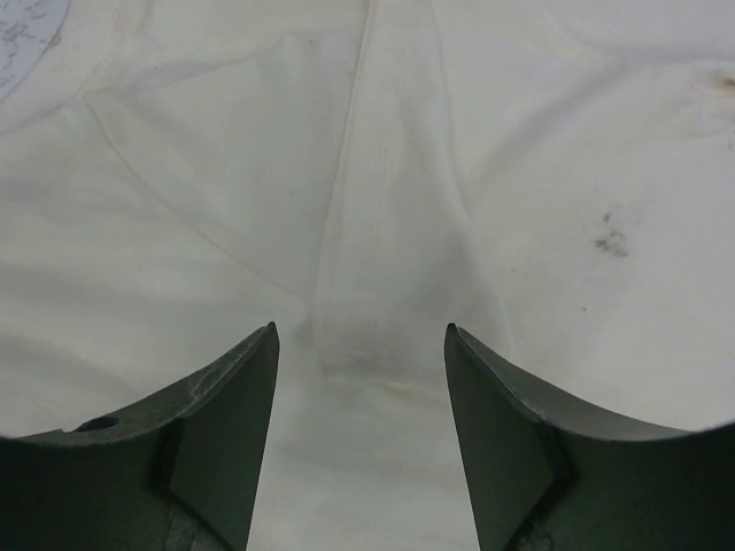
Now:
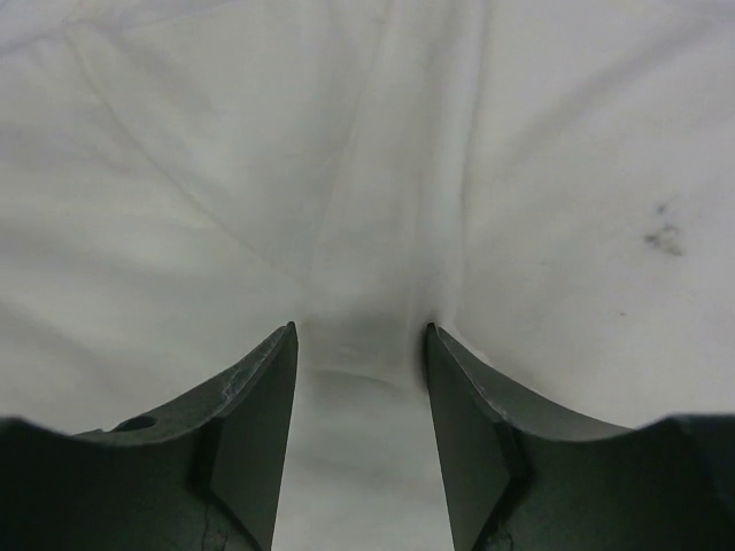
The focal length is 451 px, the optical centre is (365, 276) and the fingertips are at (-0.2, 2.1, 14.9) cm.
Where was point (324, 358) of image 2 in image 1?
[332, 365]
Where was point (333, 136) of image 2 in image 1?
[325, 172]
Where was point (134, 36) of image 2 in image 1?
[145, 99]
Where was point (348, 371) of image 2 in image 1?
[355, 375]
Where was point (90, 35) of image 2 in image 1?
[107, 100]
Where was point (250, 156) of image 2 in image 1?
[255, 195]
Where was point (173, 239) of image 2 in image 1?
[191, 272]
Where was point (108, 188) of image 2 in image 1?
[129, 232]
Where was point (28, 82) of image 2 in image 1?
[53, 144]
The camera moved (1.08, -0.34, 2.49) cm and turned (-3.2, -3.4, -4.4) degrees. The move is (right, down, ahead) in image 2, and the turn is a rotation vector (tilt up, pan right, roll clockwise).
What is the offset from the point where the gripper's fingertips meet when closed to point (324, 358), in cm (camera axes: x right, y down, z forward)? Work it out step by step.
Same point in image 1: (332, 365)
Lens distortion: small
Corrected for the turn = (332, 365) rotated by (3.2, 3.4, 4.4) degrees = (353, 337)
Shift in x = 353 - 324 = 29 px
Pixels from centre = 353 - 365 = -12 px
Depth = (focal length × move right - pixels from centre × move ahead) / shift = (451 × 1.08 - (-12) × 2.49) / 29 = (487.08 - (-29.88)) / 29 = 516.96 / 29 = 17.8 cm
Right of the camera = (x - centre x) × depth / focal length = (324 - 365) × 17.8 / 451 = -1.6 cm
Down from the camera = (y - centre y) × depth / focal length = (358 - 276) × 17.8 / 451 = 3.2 cm
Offset = (right, down, depth) - fingertips = (-1.6, 3.2, 17.8) - (-0.2, 2.1, 14.9) = (-1.4, 1.1, 2.9) cm
Between the fingers? no
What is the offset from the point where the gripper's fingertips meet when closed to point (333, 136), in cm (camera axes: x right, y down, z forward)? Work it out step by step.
Same point in image 1: (325, 172)
Lens distortion: small
Corrected for the turn = (325, 172) rotated by (3.2, 3.4, 4.4) degrees = (361, 144)
Shift in x = 361 - 333 = 28 px
Pixels from centre = 361 - 365 = -4 px
Depth = (focal length × move right - pixels from centre × move ahead) / shift = (451 × 1.08 - (-4) × 2.49) / 28 = (487.08 - (-9.96)) / 28 = 497.04 / 28 = 17.8 cm
Right of the camera = (x - centre x) × depth / focal length = (333 - 365) × 17.8 / 451 = -1.3 cm
Down from the camera = (y - centre y) × depth / focal length = (136 - 276) × 17.8 / 451 = -5.5 cm
Offset = (right, down, depth) - fingertips = (-1.3, -5.5, 17.8) - (-0.2, 2.1, 14.9) = (-1.1, -7.6, 2.9) cm
Between the fingers? no
